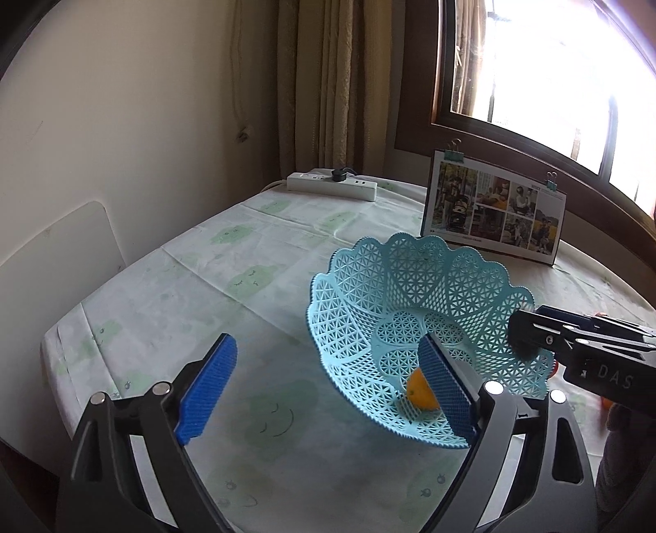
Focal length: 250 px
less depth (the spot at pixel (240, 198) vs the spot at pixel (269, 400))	The spot at pixel (269, 400)
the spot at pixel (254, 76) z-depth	0.601 meters
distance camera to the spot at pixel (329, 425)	0.155 meters
